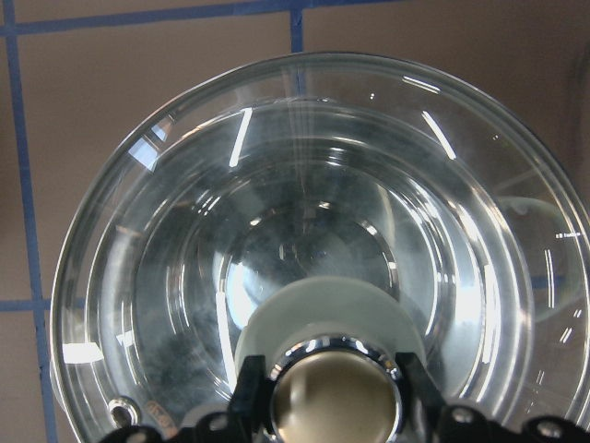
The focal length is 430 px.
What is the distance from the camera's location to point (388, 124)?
0.228 meters

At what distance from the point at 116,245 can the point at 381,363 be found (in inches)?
6.02

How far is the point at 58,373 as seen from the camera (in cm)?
20.9

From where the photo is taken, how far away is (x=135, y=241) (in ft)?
0.764

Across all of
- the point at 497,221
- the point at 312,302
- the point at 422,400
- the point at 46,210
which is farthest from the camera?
the point at 46,210

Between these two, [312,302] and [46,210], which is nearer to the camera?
[312,302]

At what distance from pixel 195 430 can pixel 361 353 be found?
0.058m

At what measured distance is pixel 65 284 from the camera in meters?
0.208

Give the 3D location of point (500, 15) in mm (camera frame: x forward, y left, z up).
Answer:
(337, -158, 161)

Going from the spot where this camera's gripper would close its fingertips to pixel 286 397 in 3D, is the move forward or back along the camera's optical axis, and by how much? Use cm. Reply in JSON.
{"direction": "back", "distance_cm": 2.0}

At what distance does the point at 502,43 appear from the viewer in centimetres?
33.8

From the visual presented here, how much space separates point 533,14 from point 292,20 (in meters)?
0.191

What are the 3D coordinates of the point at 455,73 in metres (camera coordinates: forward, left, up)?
(0.342, -0.125, 0.117)

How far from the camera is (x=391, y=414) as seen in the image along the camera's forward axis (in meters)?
0.136

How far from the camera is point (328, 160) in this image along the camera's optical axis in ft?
0.846

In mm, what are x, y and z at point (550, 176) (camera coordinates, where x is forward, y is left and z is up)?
(203, -119, 20)

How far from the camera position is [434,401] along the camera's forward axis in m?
0.120

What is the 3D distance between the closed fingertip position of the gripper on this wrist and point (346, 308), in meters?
0.028

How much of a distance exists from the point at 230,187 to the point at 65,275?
10.1 cm

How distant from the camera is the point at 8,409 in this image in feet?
1.263

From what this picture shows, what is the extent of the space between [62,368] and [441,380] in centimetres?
21.5

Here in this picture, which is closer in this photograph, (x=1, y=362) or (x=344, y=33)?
(x=344, y=33)

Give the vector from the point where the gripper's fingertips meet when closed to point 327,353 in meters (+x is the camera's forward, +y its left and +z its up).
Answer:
(-0.019, 0.002, 0.016)

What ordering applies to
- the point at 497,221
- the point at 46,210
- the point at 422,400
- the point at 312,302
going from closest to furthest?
the point at 422,400, the point at 312,302, the point at 497,221, the point at 46,210

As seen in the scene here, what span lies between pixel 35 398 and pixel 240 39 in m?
0.365

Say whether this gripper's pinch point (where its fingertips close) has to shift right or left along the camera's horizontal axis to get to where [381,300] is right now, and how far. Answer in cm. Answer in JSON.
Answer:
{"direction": "right", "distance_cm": 2.2}

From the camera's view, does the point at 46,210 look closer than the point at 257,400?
No
